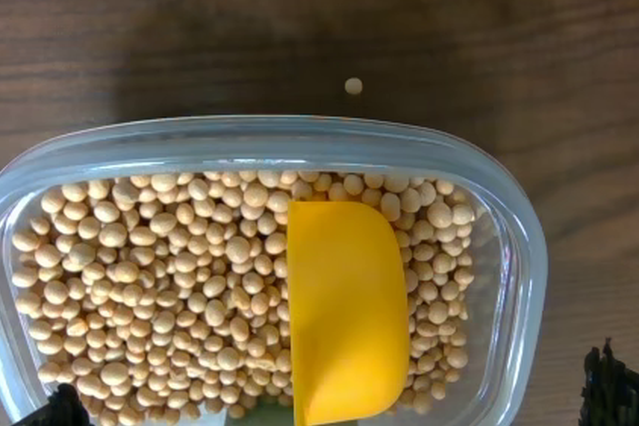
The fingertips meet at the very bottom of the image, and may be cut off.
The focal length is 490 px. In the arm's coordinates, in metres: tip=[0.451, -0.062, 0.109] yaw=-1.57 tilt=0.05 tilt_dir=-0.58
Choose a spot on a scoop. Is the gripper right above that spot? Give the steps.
Scoop: at (345, 273)
Spot straight below the gripper: (316, 327)
Error right in the picture ≈ 0.009 m
Error up in the picture ≈ 0.012 m
Picture right, in the arm's axes = (cos(yaw), sin(yaw)) = (cos(-1.57), sin(-1.57)) = (0.001, -1.000)
Picture up, in the arm's axes = (-sin(yaw), cos(yaw)) = (1.000, 0.001)
Move = error right * picture right + error up * picture up = 0.009 * (0.001, -1.000) + 0.012 * (1.000, 0.001) = (0.012, -0.009) m
Target = tip + move = (0.451, -0.062) + (0.012, -0.009) = (0.463, -0.071) m
Distance to move = sqrt(0.012^2 + (-0.009)^2) = 0.015 m
Lined up (within 0.02 m)? 0.015 < 0.02, so yes
